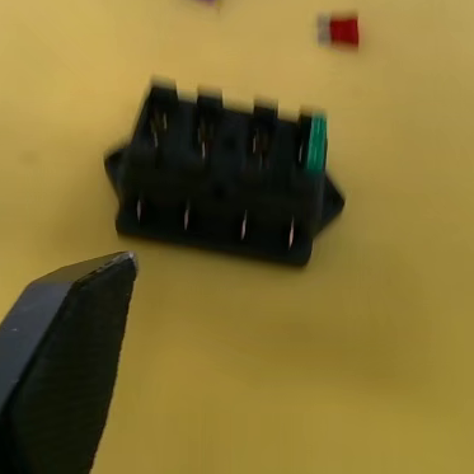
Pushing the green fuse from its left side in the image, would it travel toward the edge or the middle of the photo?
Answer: The edge.
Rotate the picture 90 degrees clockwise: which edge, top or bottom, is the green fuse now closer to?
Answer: Bottom.
